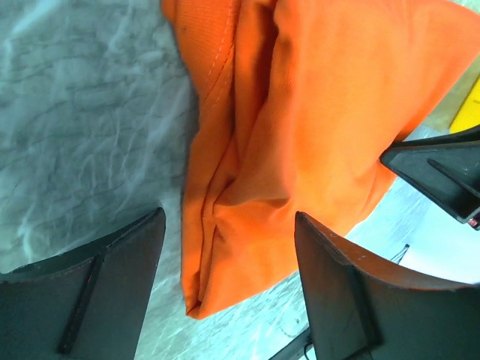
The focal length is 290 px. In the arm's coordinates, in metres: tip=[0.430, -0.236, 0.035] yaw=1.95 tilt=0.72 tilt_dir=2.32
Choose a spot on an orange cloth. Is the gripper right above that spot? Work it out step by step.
Orange cloth: pixel (309, 85)
Where the gripper would land: (221, 211)
Gap right in the image ≈ 0.040 m
Gap up in the image ≈ 0.060 m
Image right, in the arm's axes = (cos(yaw), sin(yaw)) = (cos(1.95), sin(1.95)) = (-0.370, 0.929)
Image up, in the arm's axes = (-sin(yaw), cos(yaw)) = (-0.929, -0.370)
Move = gap right × image right + gap up × image up = 0.040 × (-0.370, 0.929) + 0.060 × (-0.929, -0.370) = (-0.071, 0.015) m
Target = tip + move = (0.430, -0.236) + (-0.071, 0.015) = (0.359, -0.221) m
Distance to move = √((-0.071)² + 0.015²) = 0.073 m
Lined up (within 0.02 m)? 0.073 ≥ 0.02, so no
